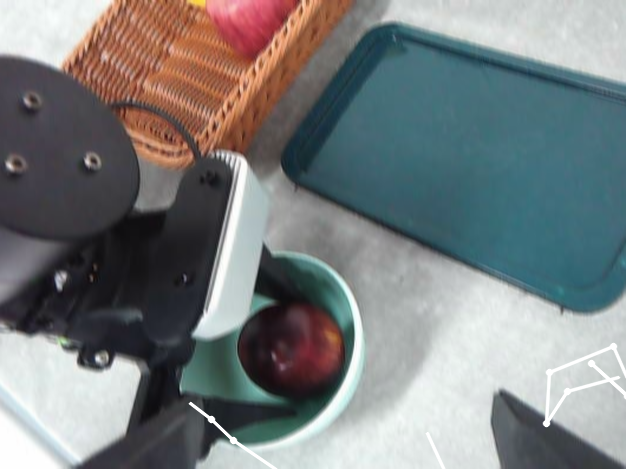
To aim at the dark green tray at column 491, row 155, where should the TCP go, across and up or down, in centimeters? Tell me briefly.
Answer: That's 10.3 cm right and 1.9 cm up.
